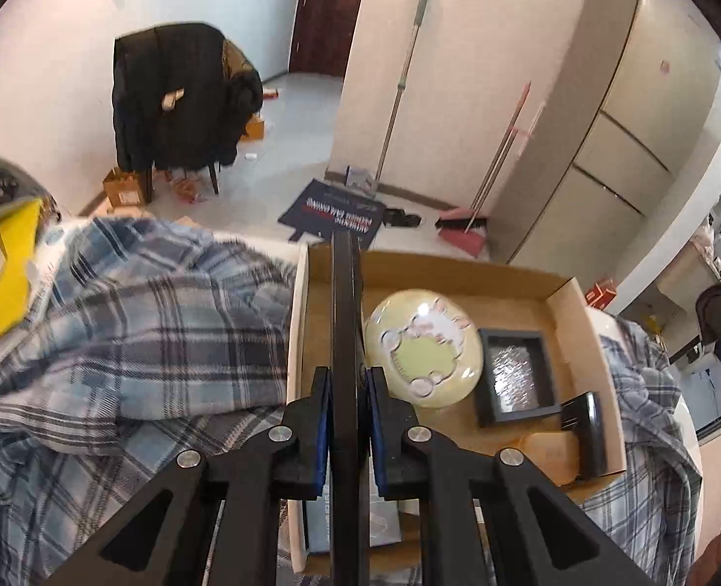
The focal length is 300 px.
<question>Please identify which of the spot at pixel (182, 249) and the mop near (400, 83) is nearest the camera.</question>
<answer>The spot at pixel (182, 249) is nearer the lens.</answer>
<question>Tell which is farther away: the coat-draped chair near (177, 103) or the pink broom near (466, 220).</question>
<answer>The pink broom is further away.</answer>
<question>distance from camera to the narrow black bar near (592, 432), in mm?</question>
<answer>Depth: 156 mm.</answer>
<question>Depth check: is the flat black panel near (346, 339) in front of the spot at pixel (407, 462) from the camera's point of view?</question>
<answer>No</answer>
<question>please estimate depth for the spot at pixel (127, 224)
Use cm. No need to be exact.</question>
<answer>I'd estimate 21 cm.</answer>
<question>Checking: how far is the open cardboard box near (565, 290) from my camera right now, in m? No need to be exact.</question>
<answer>Estimated at 0.24 m.</answer>
